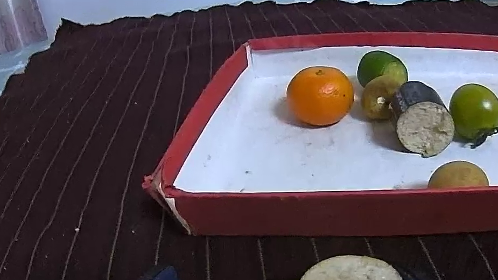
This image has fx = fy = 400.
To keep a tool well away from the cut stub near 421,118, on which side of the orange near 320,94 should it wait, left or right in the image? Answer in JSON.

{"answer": "left"}

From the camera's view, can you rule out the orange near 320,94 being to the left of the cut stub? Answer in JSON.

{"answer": "no"}

